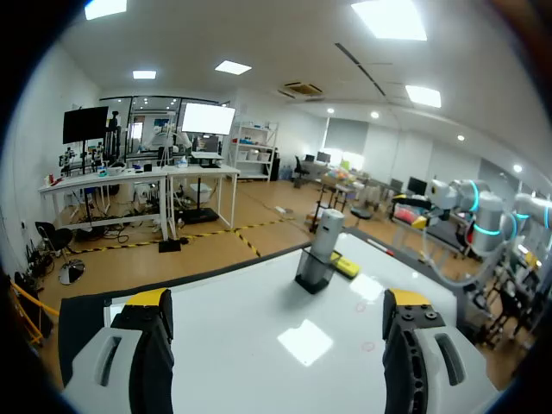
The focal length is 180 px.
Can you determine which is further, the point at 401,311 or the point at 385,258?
the point at 385,258

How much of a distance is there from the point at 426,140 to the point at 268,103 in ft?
14.138

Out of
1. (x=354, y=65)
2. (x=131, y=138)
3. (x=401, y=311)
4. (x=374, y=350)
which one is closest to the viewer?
(x=401, y=311)

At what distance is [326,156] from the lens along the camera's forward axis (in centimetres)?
533.6

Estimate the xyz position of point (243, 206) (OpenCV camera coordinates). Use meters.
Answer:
(-0.614, -0.111, 3.021)

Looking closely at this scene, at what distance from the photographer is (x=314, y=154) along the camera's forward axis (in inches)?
229.84

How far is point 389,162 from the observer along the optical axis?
157.07 inches

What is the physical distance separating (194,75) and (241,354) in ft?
15.686

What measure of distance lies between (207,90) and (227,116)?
3.649 metres

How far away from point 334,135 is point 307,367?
576.9 centimetres

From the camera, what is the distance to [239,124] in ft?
13.534

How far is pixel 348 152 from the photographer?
4.827 meters

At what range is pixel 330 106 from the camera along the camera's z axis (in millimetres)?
4139

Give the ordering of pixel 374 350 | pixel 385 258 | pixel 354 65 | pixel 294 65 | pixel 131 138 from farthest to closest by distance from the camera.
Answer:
1. pixel 131 138
2. pixel 294 65
3. pixel 354 65
4. pixel 385 258
5. pixel 374 350

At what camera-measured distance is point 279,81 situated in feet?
10.722

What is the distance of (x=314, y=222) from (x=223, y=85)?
4.194 meters

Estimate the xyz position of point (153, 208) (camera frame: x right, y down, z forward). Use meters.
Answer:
(-1.802, -0.070, 2.159)

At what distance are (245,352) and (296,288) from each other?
0.210 metres

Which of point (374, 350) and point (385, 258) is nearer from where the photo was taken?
point (374, 350)

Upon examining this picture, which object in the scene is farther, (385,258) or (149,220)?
(149,220)

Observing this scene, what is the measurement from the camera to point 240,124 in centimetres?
404.4

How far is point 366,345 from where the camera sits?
0.268 metres

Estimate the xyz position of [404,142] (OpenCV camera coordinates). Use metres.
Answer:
(3.123, -1.782, 3.593)
